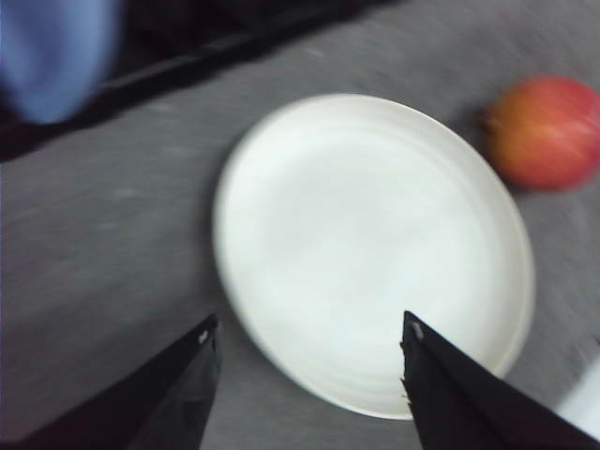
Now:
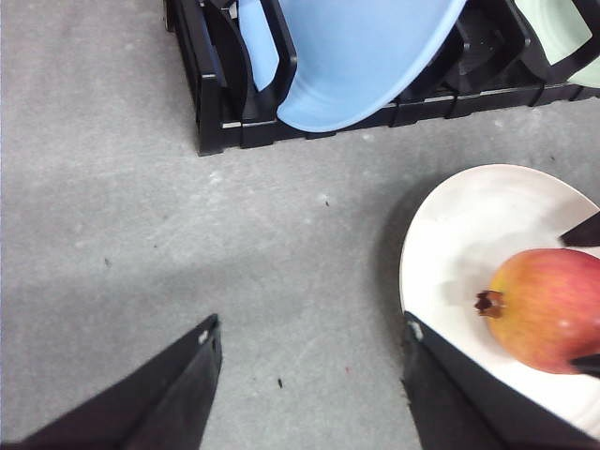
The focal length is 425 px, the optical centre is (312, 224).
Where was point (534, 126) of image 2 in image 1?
[357, 44]
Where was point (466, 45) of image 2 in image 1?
out of view
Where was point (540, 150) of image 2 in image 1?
[370, 73]
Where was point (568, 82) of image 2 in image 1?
out of view
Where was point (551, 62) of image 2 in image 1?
out of view
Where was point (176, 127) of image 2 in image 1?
out of view
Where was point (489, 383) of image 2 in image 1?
on the gripper
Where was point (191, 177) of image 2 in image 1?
out of view
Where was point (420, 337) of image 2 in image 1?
on the gripper
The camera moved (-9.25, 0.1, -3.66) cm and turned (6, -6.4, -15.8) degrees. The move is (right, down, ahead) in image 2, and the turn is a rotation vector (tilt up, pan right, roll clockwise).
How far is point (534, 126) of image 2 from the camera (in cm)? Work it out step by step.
In image 1: (357, 44)
Lens distortion: small
Without the rotation = (357, 44) rotated by (-6, 6.4, 15.8) degrees = (444, 115)
Shift in x = 444 - 534 = -90 px
Pixels from centre = 444 - 312 = 132 px
Depth = (focal length * move right - pixels from centre * move ahead) / shift = (425 * (-9.25) - 132 * (-3.66)) / (-90) = (-3931.25 - (-483.12)) / (-90) = -3448.13 / (-90) = 38.3 cm
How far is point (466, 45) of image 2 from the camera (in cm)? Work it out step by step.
In image 1: out of view, so can't triangulate
Estimated depth ≈ 28.9 cm
